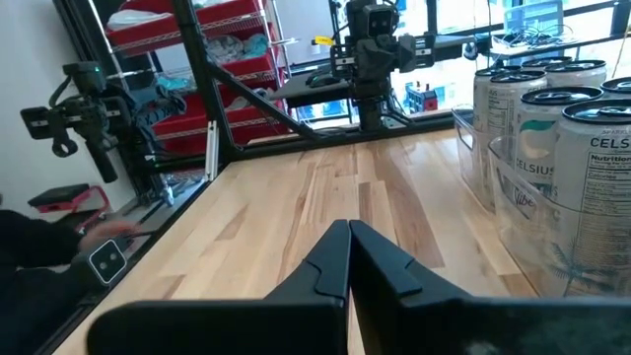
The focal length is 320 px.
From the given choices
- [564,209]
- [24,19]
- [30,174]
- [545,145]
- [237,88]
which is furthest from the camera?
[30,174]

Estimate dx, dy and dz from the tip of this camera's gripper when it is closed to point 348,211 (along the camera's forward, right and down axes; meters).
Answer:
(0.365, 0.028, 0.031)

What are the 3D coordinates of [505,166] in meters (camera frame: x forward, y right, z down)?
(0.292, 0.167, -0.011)

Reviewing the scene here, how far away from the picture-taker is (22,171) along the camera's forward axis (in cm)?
270.0

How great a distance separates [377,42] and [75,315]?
1.898ft

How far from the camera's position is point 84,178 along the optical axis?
2.784m

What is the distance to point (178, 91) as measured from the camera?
2.450 m

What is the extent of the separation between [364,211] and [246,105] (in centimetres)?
214.4

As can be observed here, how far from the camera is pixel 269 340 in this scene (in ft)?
0.117

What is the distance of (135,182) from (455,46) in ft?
9.795

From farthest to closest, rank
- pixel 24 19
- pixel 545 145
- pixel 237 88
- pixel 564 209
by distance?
pixel 24 19 > pixel 237 88 > pixel 545 145 > pixel 564 209

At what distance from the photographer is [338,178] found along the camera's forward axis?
0.585 m

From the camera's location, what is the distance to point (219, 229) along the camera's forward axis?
0.495 meters

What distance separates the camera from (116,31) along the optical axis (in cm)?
228.9

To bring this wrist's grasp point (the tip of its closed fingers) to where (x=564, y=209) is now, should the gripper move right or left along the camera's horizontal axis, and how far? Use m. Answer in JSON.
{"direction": "right", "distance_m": 0.161}

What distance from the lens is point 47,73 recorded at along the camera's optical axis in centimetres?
245.6

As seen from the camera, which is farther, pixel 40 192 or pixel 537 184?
pixel 40 192

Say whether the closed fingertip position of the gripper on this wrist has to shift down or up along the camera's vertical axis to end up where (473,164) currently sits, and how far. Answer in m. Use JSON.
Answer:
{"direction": "up", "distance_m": 0.037}

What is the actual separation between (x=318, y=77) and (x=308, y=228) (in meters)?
0.977

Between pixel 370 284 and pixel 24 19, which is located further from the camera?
pixel 24 19

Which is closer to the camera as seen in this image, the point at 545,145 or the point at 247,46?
the point at 545,145

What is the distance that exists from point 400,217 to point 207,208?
343 mm

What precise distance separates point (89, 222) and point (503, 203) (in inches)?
122.49

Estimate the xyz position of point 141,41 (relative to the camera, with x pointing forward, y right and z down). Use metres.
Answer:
(2.342, -1.334, -1.001)

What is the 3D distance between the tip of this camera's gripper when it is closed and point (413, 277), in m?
0.044

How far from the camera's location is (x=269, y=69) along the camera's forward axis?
7.718ft

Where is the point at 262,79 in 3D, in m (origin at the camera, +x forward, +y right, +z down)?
(2.409, -0.449, -0.739)
